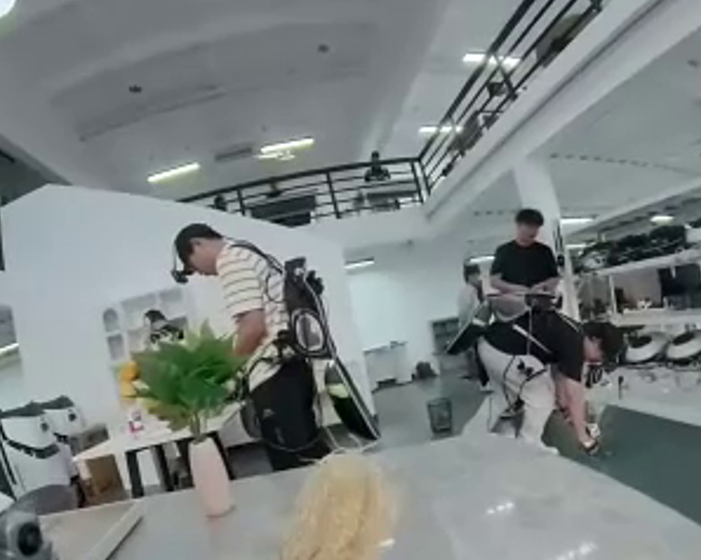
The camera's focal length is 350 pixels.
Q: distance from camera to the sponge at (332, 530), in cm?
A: Around 8.3 cm.
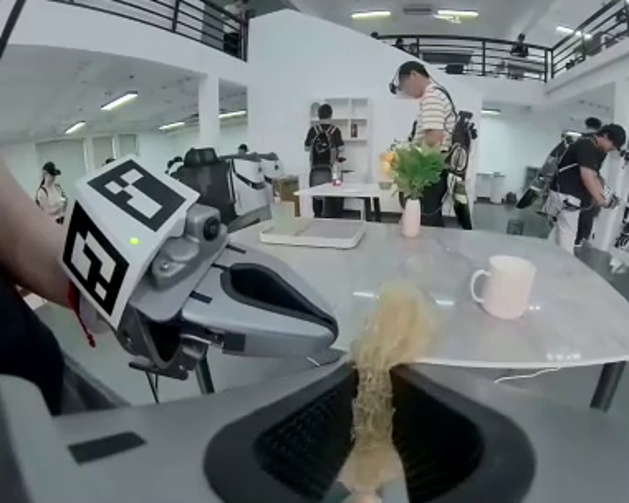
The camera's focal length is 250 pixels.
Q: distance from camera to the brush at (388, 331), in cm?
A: Around 9.9 cm.
